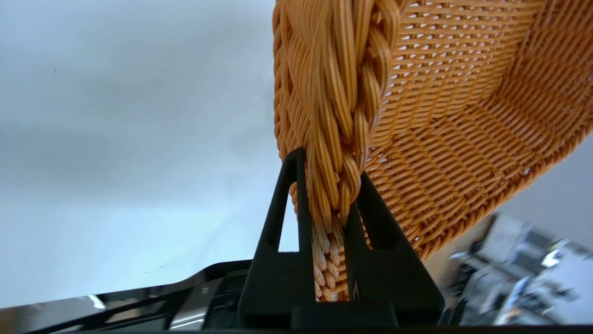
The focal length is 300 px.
I need to know if the spot at pixel (177, 69) is closer than 150mm to the camera.
[a] No [b] Yes
Answer: [a] No
Work out how far the spot at pixel (9, 150) is from the spot at pixel (38, 183).
[a] 10mm [b] 18mm [c] 33mm [d] 5mm
Answer: [c] 33mm
please estimate depth for the spot at pixel (199, 243)
[a] 387mm [b] 179mm
Answer: [a] 387mm
What's the range from the camera to the spot at pixel (29, 176)?
[a] 151mm [b] 411mm [c] 249mm
Answer: [c] 249mm
How far back from the lens is the spot at pixel (38, 183)?
[a] 174mm [b] 119mm [c] 255mm
Answer: [c] 255mm
Next: the spot at pixel (237, 202) or the spot at pixel (9, 150), which is closer to the camera?
[a] the spot at pixel (237, 202) [b] the spot at pixel (9, 150)
Answer: [b] the spot at pixel (9, 150)
Find the distance between the spot at pixel (54, 162) and the camera.
[a] 258mm [b] 119mm [c] 175mm
Answer: [a] 258mm
